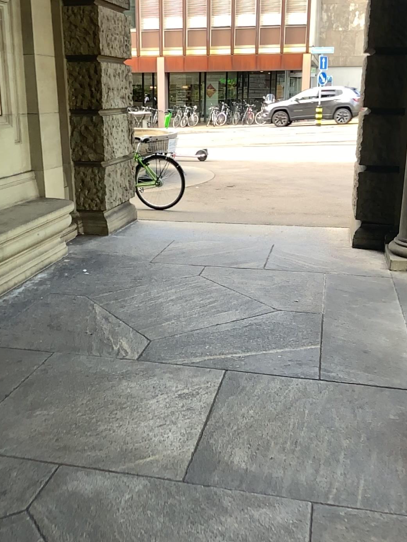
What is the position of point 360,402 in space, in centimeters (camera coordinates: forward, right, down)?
(300, 74, 62)

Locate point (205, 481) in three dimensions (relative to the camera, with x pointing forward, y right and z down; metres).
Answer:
(2.39, 0.01, 0.80)

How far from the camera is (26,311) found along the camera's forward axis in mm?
4102

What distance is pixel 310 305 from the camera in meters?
4.27

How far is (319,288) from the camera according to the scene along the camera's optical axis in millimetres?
4622

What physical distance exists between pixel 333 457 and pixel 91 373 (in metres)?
1.33

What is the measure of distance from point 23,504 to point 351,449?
1314 millimetres

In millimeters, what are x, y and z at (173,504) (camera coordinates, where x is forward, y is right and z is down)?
(2257, -110, 838)

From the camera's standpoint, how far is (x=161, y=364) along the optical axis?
133 inches

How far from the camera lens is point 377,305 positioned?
14.1 feet

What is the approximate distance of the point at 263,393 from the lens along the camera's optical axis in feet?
10.1

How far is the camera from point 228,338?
3.73 m

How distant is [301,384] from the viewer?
3174 millimetres

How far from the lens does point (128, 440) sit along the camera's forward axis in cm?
265
